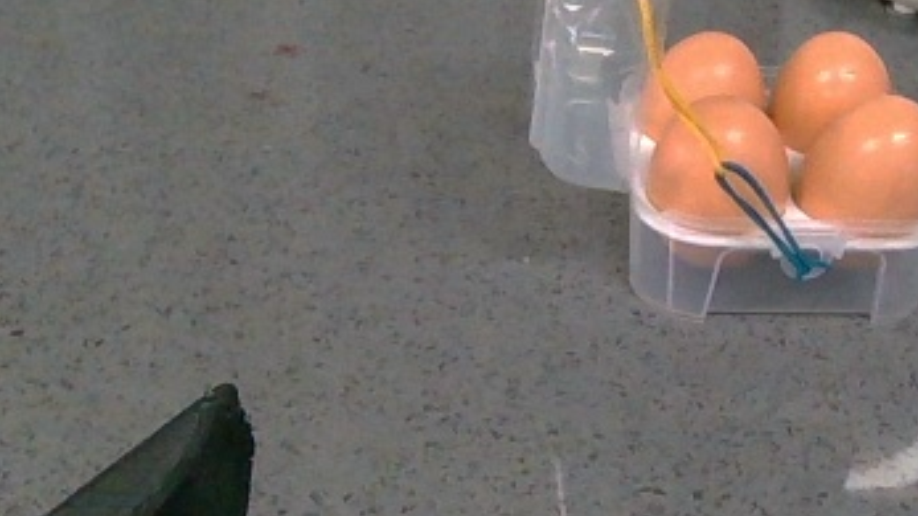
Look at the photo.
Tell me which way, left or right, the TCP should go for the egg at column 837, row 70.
right
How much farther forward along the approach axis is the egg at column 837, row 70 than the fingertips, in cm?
approx. 24.5 cm
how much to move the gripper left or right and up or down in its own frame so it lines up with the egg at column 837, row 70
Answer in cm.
right: 7.4 cm and down: 6.6 cm
